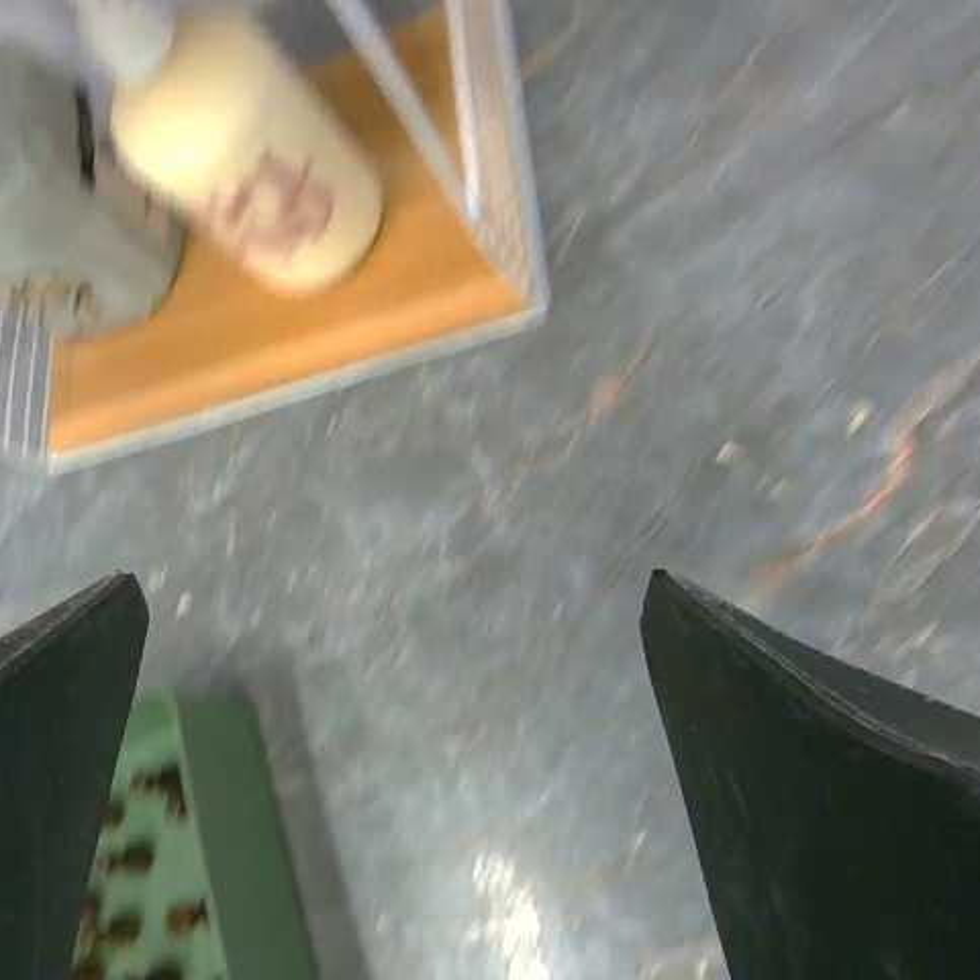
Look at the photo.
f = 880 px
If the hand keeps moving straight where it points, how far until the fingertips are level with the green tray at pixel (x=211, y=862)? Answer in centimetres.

approx. 2.5 cm

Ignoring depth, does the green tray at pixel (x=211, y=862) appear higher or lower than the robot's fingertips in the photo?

lower

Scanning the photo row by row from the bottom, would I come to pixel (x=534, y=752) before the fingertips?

yes

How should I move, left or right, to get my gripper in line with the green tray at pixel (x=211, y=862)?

left

